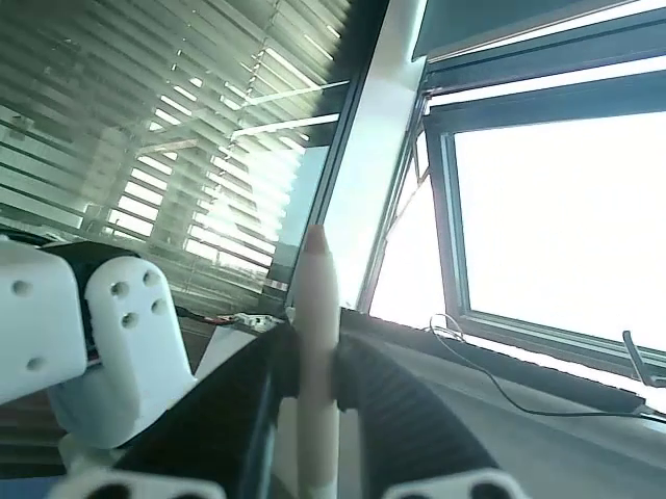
Camera distance of the spot at (114, 70)? Answer: 66.2 cm
Find the distance between the spot at (184, 102) and the camera. Answer: 73.4 cm
Is the spot at (70, 334) less than 40 cm from the camera? Reply YES or NO. Answer: YES
the spot at (131, 244) or the spot at (479, 338) nearer to camera Answer: the spot at (131, 244)
Which is at less depth: the spot at (552, 262) or the spot at (488, 428)? Answer: the spot at (488, 428)
